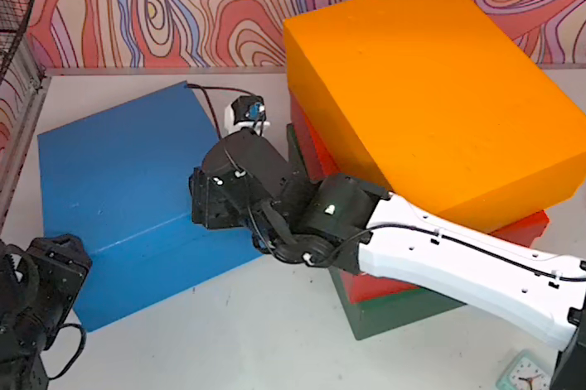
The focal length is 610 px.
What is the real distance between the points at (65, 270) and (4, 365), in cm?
14.8
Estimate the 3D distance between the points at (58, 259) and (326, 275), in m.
0.287
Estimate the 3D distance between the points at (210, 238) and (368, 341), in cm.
34.8
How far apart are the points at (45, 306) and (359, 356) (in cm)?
46.2
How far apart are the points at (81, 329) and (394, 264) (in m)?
0.343
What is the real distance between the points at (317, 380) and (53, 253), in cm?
42.0
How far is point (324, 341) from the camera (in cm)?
88.4
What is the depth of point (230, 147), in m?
0.592
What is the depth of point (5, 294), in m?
0.519
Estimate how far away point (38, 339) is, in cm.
55.8
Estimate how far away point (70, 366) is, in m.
0.610
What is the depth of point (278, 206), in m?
0.555
